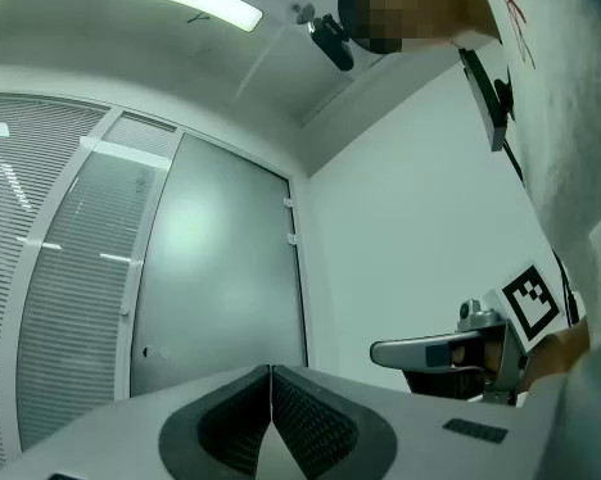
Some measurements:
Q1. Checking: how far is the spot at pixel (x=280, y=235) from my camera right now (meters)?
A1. Around 1.241 m.

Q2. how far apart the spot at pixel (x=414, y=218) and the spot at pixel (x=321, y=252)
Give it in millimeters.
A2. It's about 651 mm.

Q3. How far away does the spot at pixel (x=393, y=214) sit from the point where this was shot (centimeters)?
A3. Around 117.0 cm.

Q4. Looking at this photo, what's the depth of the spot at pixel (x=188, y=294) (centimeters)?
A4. Looks like 69.3 cm.

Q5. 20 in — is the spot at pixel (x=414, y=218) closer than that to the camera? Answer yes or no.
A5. No

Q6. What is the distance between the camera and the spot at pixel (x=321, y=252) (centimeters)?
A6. About 143.2 cm.

